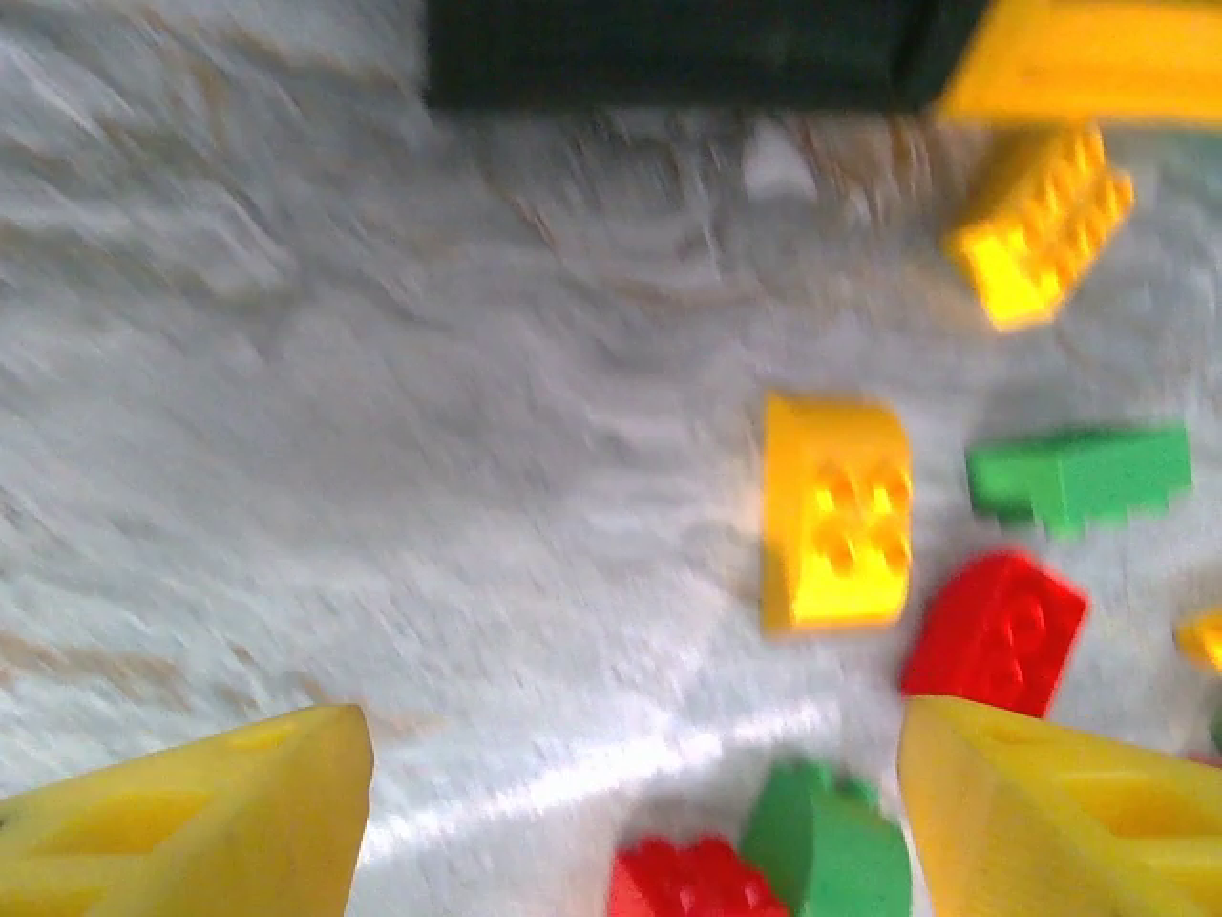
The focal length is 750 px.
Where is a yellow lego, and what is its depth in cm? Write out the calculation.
Position in the image: (837, 512)
Edge pixels: (836, 398), (836, 625)
Size in pixels = 625 - 398 = 227 px
Physical size ≈ 5.8 cm
Distance from the camera = focal length · physical size / size in pixels = 750 · 5.8 / 227 = 19.2 cm
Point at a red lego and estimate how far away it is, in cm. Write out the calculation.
Position in the image: (690, 883)
Edge pixels: (611, 875), (762, 875)
Size in pixels = 762 - 611 = 151 px
Physical size ≈ 3.5 cm
Distance from the camera = focal length · physical size / size in pixels = 750 · 3.5 / 151 = 17.4 cm
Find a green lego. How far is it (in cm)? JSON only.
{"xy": [825, 845], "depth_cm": 17.5}
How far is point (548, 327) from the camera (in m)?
0.179
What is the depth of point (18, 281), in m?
0.144
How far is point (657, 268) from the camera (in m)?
0.187
